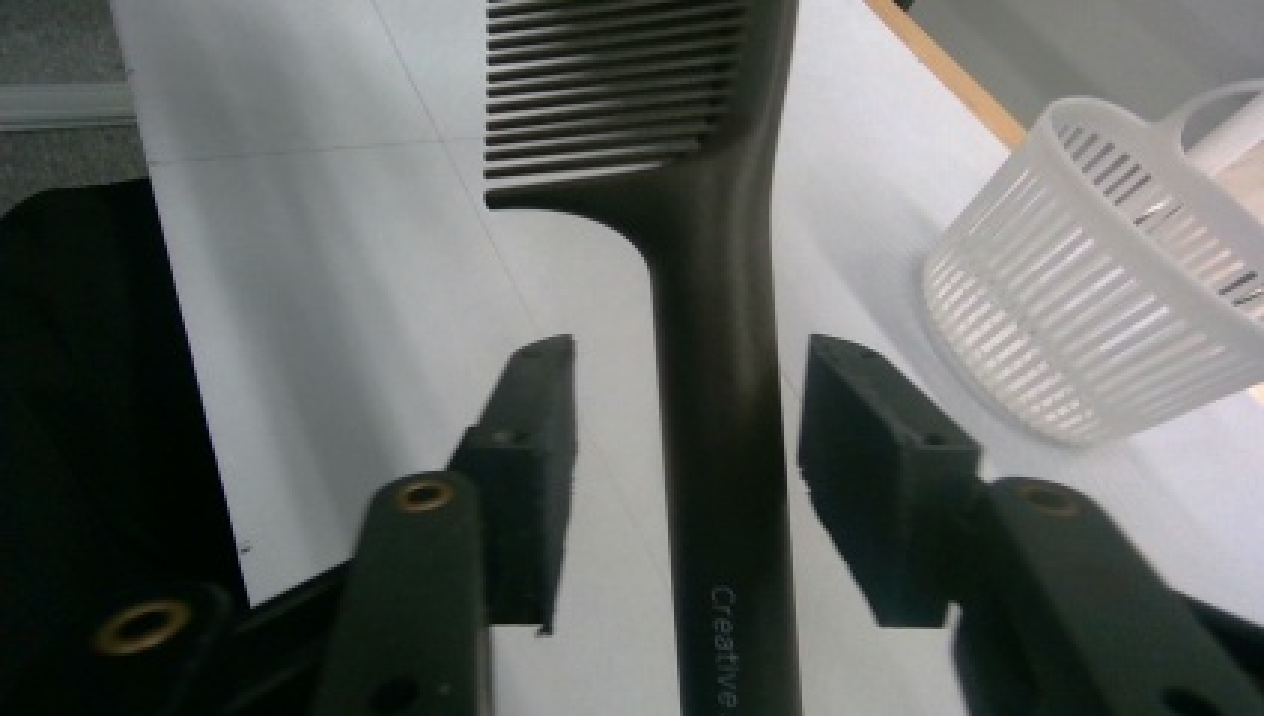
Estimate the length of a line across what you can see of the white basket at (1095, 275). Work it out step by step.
Physical size ≈ 15.2 cm
Opposite edges: (1094, 99), (1094, 440)
Apparent size = 440 - 99 = 341 px
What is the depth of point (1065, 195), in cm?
25.0
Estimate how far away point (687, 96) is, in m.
0.087
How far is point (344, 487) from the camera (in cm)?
19.1
